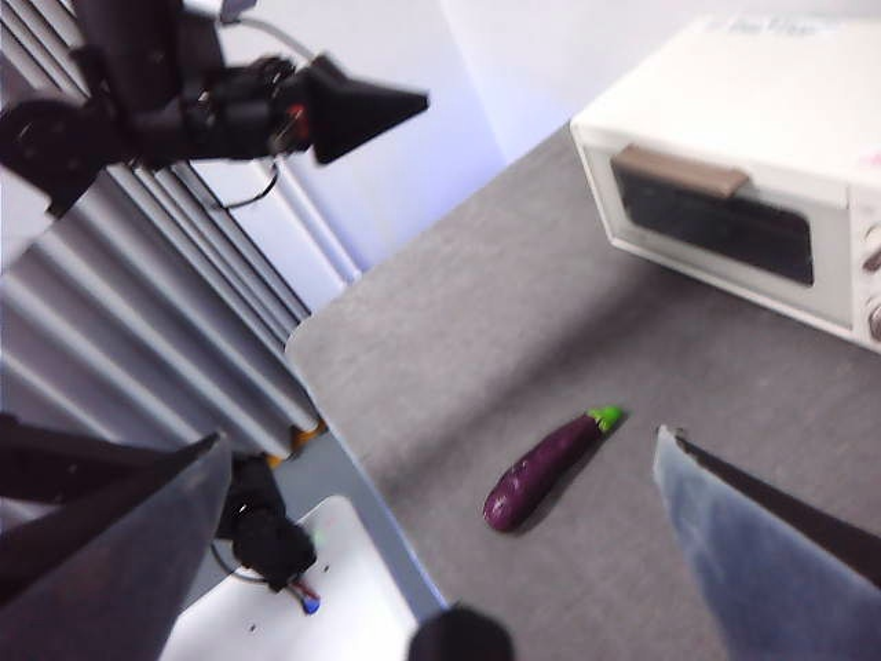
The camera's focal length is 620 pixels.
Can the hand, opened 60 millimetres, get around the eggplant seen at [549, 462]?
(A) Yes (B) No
(A)
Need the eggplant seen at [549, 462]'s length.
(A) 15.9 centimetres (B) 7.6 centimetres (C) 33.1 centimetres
(A)
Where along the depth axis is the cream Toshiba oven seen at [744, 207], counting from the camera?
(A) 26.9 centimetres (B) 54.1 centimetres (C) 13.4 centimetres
(B)
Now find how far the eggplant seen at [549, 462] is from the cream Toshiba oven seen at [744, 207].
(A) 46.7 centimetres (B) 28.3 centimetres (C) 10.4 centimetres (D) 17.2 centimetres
(B)
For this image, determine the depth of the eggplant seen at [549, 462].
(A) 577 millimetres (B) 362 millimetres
(A)
